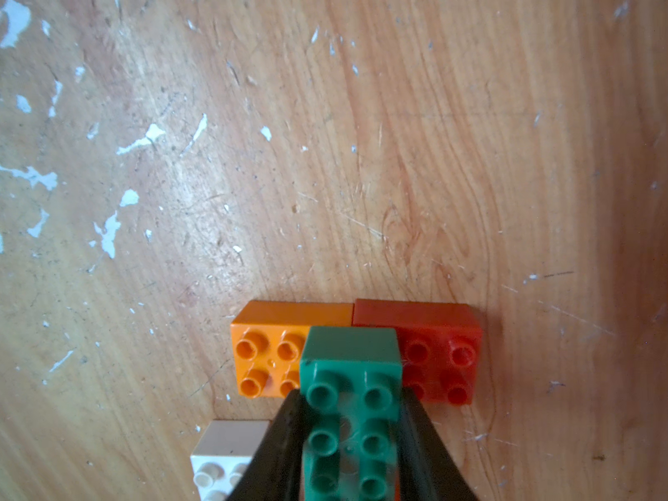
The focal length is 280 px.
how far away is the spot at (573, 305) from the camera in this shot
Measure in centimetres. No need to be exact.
Approximately 11 cm.

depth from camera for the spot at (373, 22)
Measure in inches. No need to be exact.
Approximately 4 in.

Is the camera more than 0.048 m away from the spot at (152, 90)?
Yes.

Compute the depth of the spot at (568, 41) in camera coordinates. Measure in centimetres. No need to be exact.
Approximately 9 cm.

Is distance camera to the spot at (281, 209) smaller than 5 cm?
No.

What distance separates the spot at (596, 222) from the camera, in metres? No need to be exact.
Approximately 0.10 m.

